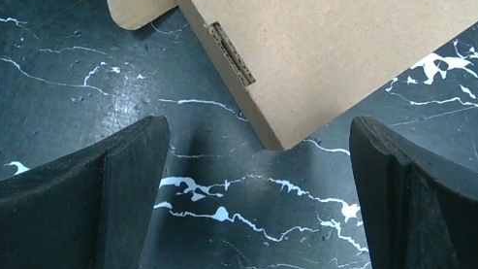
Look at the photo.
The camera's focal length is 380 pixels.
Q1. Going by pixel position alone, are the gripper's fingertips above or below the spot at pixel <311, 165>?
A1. Above

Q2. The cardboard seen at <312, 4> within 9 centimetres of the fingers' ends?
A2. Yep

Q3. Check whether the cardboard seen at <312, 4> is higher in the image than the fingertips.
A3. Yep

